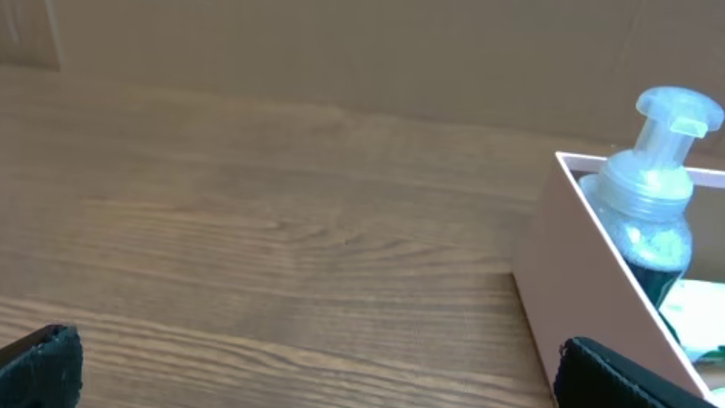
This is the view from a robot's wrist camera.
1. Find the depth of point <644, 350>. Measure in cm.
22.0 cm
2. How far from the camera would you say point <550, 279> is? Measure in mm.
320 mm
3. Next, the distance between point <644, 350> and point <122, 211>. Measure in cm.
36.1 cm
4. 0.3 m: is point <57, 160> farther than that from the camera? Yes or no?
yes
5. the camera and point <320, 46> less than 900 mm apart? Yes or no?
yes
